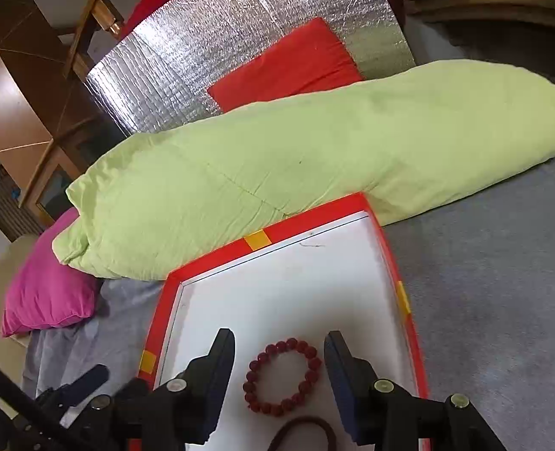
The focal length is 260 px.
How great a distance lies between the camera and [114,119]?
794 millimetres

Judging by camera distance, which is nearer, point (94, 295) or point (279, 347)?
point (279, 347)

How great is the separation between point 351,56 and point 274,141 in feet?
1.861

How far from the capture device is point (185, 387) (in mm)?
69

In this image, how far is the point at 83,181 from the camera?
392 mm

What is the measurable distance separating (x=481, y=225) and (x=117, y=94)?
104.8 centimetres

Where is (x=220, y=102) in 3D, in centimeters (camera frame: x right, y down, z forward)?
(-17.3, -39.0, 74.6)

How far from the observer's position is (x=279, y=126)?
263mm

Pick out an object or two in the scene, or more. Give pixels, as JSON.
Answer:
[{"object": "hair tie", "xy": [301, 449]}, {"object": "red bead bracelet", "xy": [283, 377]}]

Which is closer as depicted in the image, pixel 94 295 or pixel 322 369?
pixel 322 369

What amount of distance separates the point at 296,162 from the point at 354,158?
5.5 cm

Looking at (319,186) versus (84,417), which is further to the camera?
(319,186)

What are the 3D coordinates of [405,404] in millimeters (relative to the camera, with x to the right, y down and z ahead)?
(40, 53, 60)

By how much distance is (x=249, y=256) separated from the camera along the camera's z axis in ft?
0.985

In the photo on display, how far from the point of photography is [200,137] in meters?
0.299

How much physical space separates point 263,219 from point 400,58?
717 millimetres

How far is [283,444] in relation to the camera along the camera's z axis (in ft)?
0.428

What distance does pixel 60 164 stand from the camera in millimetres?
654
